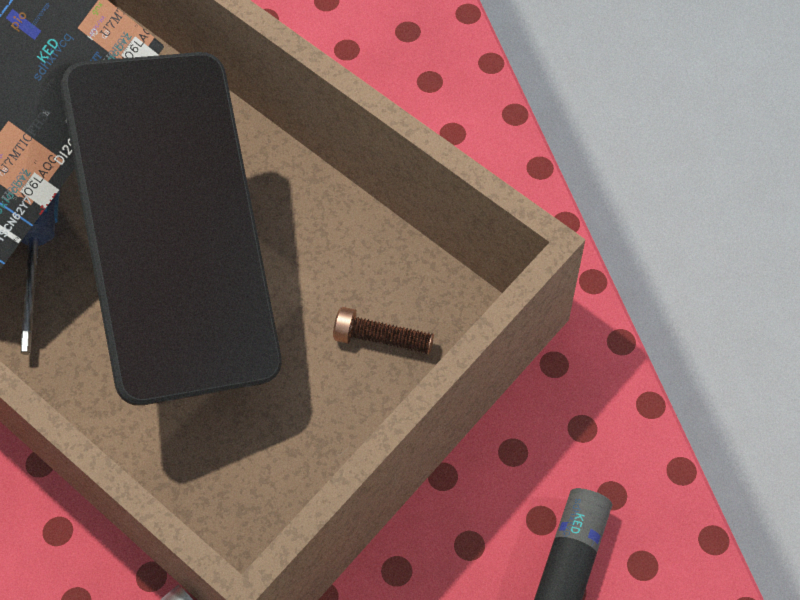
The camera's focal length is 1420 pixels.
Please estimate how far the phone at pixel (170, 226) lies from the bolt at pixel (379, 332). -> ~4.1 inches.
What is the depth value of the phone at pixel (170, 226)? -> ~23.0 inches.
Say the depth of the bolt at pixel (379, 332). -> ~24.5 inches.
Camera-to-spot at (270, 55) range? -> ~24.8 inches.
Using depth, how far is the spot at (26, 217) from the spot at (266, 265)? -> ~4.4 inches.
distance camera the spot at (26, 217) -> ~23.4 inches.
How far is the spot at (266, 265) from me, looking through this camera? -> ~25.7 inches.
